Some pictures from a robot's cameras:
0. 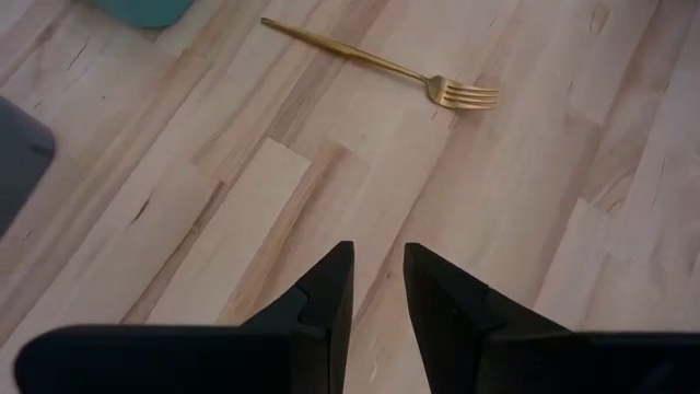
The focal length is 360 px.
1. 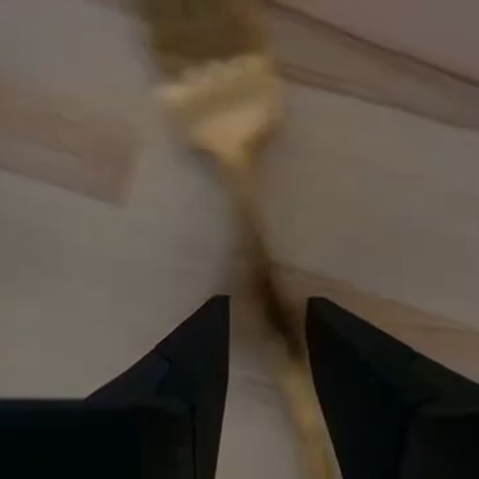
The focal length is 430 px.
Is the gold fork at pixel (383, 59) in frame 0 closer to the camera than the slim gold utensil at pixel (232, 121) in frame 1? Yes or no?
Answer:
No.
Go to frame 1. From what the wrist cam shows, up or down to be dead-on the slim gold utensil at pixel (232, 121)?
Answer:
Up.
